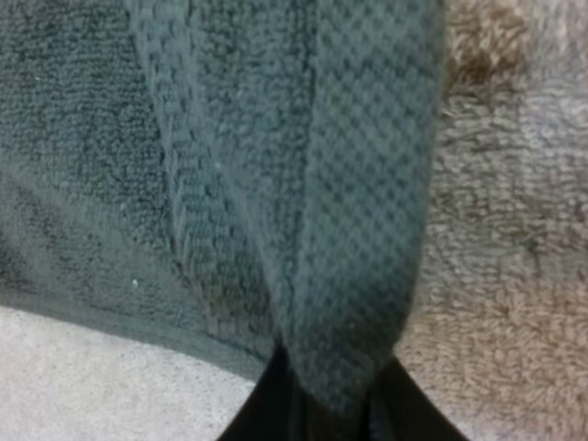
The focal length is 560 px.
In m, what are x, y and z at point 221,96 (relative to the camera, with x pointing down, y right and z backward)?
(-0.027, -0.016, -0.114)

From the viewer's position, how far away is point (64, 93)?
5.57 inches

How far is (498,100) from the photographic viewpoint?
0.103 metres

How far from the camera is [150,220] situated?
143 mm

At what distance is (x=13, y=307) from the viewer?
18.7 cm

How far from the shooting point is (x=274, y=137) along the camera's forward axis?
0.108 metres

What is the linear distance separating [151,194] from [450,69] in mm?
77

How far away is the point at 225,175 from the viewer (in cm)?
12.1

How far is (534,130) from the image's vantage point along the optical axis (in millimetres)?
103

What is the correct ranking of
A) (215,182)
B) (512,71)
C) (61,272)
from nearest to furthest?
(512,71) → (215,182) → (61,272)

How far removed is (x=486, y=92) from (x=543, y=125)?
1.2 cm

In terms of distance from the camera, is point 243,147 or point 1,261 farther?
point 1,261

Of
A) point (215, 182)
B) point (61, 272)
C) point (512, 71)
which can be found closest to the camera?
point (512, 71)

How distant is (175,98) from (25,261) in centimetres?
8.7

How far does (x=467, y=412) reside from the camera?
0.440ft

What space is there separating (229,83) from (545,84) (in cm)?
5.9

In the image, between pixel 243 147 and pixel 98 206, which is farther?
pixel 98 206

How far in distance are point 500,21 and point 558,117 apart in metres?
0.020

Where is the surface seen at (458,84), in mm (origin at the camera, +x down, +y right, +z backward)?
(-27, 29, -104)

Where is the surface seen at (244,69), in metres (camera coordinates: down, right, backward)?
(-0.031, -0.011, -0.110)

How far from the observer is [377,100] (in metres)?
0.098

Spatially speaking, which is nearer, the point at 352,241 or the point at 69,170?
the point at 352,241

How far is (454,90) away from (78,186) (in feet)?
0.323
